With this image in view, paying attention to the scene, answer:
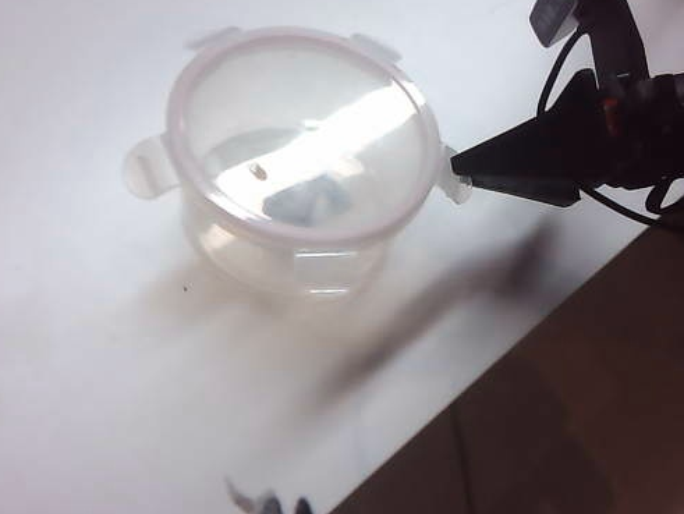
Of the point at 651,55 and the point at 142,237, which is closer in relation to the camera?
the point at 142,237

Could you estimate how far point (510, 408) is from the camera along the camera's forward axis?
1223 mm

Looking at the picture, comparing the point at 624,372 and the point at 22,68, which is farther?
the point at 624,372

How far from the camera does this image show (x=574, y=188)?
14.97 inches

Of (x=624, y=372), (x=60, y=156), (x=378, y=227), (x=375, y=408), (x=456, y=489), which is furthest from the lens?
(x=624, y=372)

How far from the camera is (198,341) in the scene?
37.0 centimetres

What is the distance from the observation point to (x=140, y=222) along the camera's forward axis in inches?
15.78

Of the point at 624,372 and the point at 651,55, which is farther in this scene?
the point at 624,372

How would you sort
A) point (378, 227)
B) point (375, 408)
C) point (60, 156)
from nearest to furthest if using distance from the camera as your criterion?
point (378, 227) < point (375, 408) < point (60, 156)

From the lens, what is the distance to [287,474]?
343mm

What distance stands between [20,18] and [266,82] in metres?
0.213

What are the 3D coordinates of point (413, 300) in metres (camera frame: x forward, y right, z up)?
(0.413, 0.047, -0.028)

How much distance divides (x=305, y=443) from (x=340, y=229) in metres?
0.122

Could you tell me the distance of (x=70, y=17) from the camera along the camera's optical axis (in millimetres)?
473

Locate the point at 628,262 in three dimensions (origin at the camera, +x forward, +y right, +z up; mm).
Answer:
(1467, 667, -13)

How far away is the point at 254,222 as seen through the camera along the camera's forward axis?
12.58 inches

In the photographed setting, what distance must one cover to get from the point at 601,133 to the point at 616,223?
0.165m

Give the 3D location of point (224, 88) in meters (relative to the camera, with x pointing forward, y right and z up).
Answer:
(0.371, -0.068, 0.098)

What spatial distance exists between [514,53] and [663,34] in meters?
0.177

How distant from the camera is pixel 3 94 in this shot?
1.405 feet

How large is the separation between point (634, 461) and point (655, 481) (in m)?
0.051

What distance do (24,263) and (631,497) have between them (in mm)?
1181

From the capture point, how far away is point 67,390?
34.2 cm
